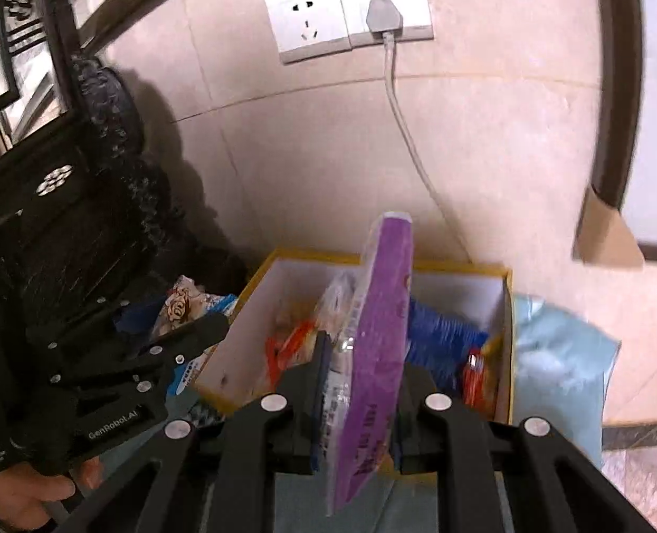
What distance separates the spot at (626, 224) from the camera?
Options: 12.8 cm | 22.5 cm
22.5 cm
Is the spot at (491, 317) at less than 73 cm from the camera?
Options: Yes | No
Yes
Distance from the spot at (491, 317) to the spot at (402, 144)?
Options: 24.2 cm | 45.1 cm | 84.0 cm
24.2 cm
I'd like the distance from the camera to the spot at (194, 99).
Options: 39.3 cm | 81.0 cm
39.3 cm
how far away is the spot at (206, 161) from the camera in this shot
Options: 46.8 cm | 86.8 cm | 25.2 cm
46.8 cm
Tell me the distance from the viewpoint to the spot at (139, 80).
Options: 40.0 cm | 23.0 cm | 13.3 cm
40.0 cm
